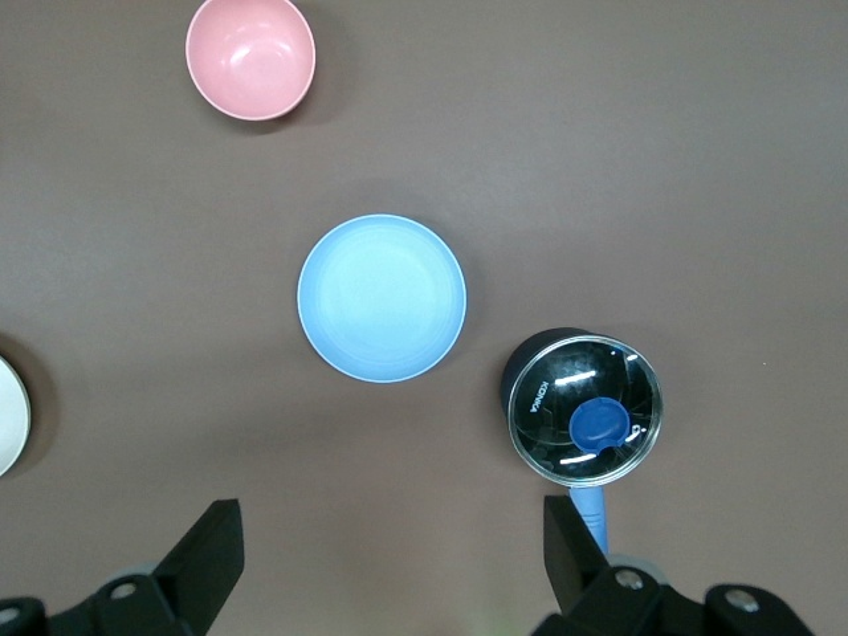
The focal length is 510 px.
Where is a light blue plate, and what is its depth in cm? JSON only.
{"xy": [383, 297], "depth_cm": 62.8}
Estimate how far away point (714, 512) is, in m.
0.676
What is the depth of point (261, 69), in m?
0.580
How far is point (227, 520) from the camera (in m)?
0.139
